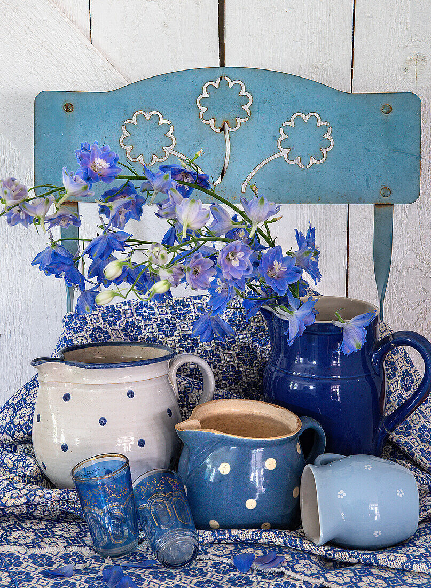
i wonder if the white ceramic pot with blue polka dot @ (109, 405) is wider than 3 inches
Yes.

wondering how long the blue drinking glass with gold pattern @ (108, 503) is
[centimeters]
8.6 centimeters.

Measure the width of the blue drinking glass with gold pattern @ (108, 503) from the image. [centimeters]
4.4 centimeters.

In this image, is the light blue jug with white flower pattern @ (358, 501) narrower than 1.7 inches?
No.

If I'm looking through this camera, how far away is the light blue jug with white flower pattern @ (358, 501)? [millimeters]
659 millimeters.

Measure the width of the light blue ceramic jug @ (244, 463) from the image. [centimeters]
13.2 centimeters.

